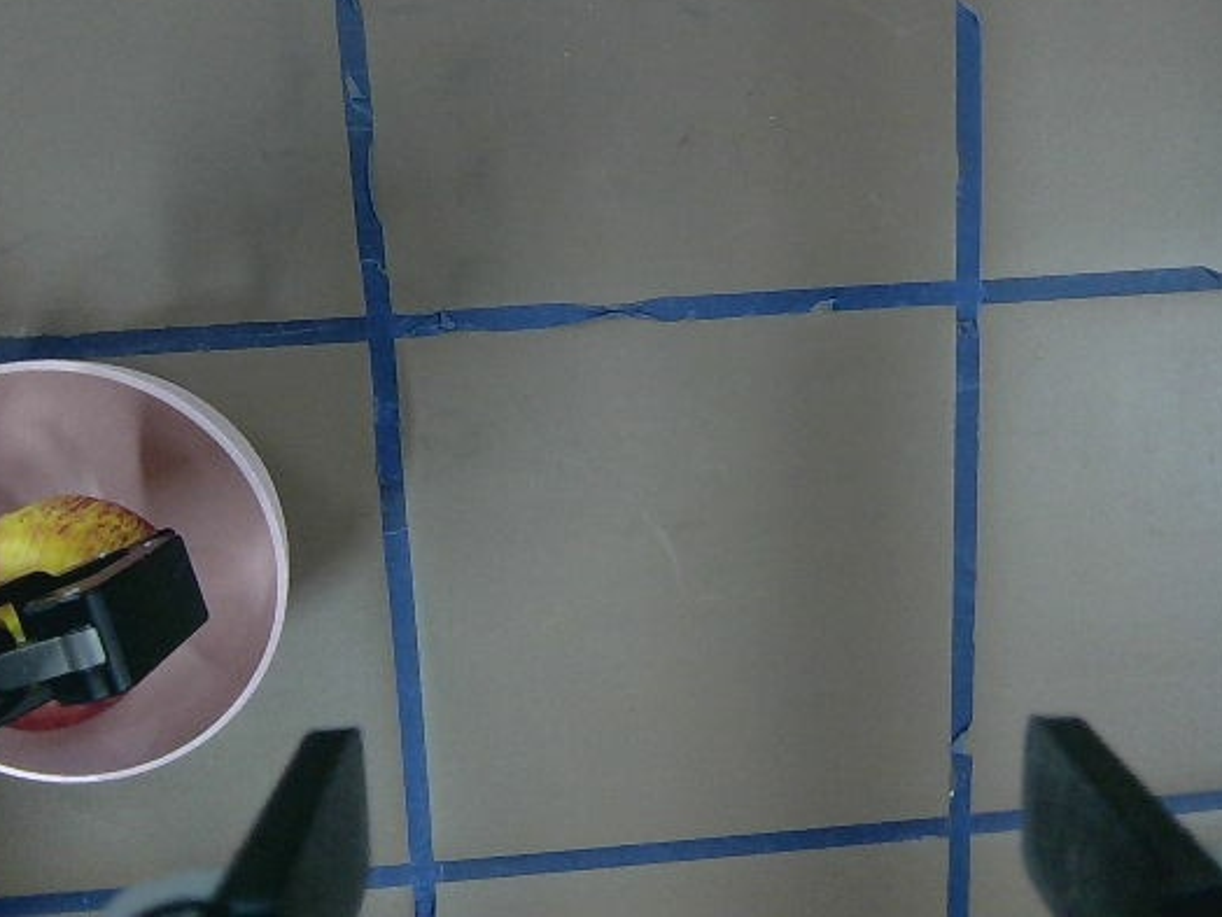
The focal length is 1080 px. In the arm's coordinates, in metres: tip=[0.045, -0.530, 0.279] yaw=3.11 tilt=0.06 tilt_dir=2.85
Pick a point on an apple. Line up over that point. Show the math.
Apple: pixel (54, 533)
Spot straight below the gripper: (598, 428)
Error right in the picture ≈ -0.182 m
Error up in the picture ≈ -0.017 m
Picture right, in the arm's axes = (cos(yaw), sin(yaw)) = (cos(3.11), sin(3.11)) = (-1.000, 0.032)
Picture up, in the arm's axes = (-sin(yaw), cos(yaw)) = (-0.032, -1.000)
Move = error right × picture right + error up × picture up = -0.182 × (-1.000, 0.032) + (-0.017) × (-0.032, -1.000) = (0.183, 0.011) m
New position = tip + move = (0.045, -0.530) + (0.183, 0.011) = (0.228, -0.519) m
Distance to move = √(0.183² + 0.011²) = 0.183 m
Lined up before the move (within 0.02 m)? 0.183 ≥ 0.02, so no
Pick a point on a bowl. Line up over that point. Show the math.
Bowl: pixel (8, 437)
Spot straight below the gripper: (598, 428)
Error right in the picture ≈ -0.226 m
Error up in the picture ≈ 0.004 m
Picture right, in the arm's axes = (cos(yaw), sin(yaw)) = (cos(3.11), sin(3.11)) = (-1.000, 0.032)
Picture up, in the arm's axes = (-sin(yaw), cos(yaw)) = (-0.032, -1.000)
Move = error right × picture right + error up × picture up = -0.226 × (-1.000, 0.032) + 0.004 × (-0.032, -1.000) = (0.226, -0.011) m
New position = tip + move = (0.045, -0.530) + (0.226, -0.011) = (0.271, -0.541) m
Distance to move = √(0.226² + (-0.011)²) = 0.226 m
Lined up before the move (within 0.02 m)? 0.226 ≥ 0.02, so no
